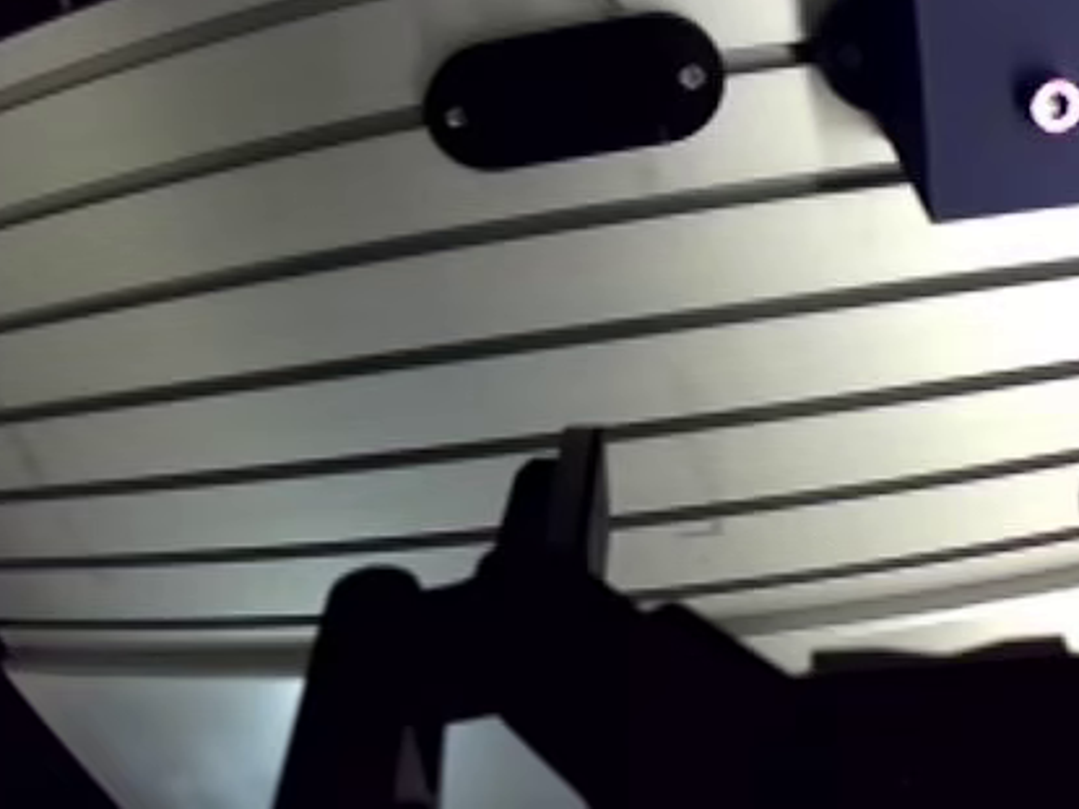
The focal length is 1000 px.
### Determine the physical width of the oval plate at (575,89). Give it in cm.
About 4.5 cm, judging by the image.

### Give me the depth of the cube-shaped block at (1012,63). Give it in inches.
I'd estimate 10.4 in.

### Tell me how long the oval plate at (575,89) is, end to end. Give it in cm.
I'd guess 10.5 cm.

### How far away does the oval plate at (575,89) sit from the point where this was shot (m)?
The oval plate at (575,89) sits about 0.328 m away.

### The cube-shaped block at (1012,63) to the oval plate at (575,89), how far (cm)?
It's about 14.4 cm.

